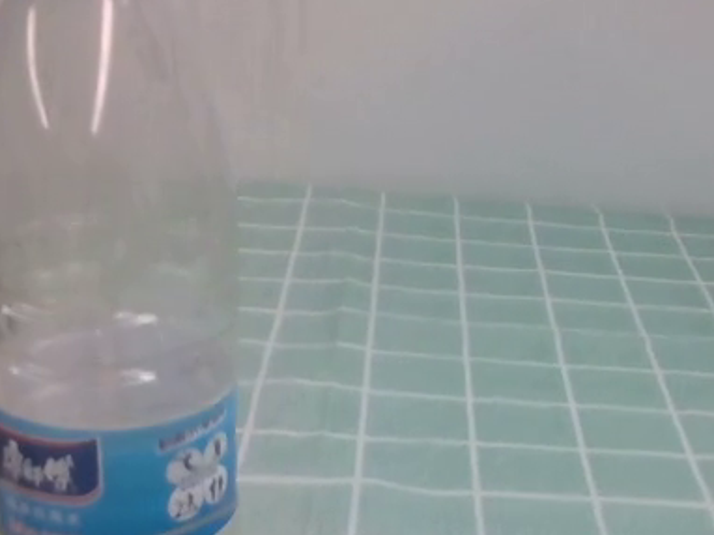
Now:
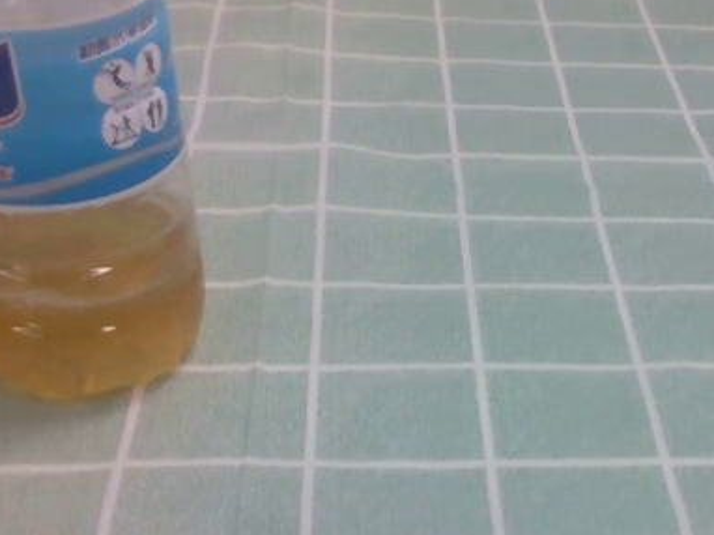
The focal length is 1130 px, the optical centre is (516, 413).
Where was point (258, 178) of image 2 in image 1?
[294, 511]
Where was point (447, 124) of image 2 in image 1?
[470, 461]
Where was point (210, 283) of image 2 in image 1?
out of view
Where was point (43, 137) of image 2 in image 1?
[114, 508]
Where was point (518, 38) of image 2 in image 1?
[538, 379]
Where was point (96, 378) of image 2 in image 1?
out of view
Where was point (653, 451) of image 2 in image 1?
out of view
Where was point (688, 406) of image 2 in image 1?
out of view
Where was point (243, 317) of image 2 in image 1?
out of view
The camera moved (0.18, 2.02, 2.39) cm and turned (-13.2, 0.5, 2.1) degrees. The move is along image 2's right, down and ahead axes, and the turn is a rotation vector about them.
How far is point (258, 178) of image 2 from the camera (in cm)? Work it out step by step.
Match in image 1: (294, 511)
Lens distortion: small
Corrected for the turn = (294, 511) rotated by (13.2, -0.5, -2.1) degrees = (281, 258)
Disparity in y = 258 - 178 = 80 px
Pixels from centre = 258 - 413 = -155 px
Depth = (focal length * move down - pixels from centre * move ahead) / disparity = (1130 * 2.02 - (-155) * 2.39) / 80 = (2282.6 - (-370.45)) / 80 = 2653.05 / 80 = 33.2 cm
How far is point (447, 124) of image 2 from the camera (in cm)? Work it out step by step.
Match in image 1: (470, 461)
Lens distortion: small
Corrected for the turn = (470, 461) rotated by (13.2, -0.5, -2.1) degrees = (456, 200)
Disparity in y = 200 - 124 = 76 px
Pixels from centre = 200 - 413 = -213 px
Depth = (focal length * move down - pixels from centre * move ahead) / disparity = (1130 * 2.02 - (-213) * 2.39) / 76 = (2282.6 - (-509.07)) / 76 = 2791.67 / 76 = 36.7 cm
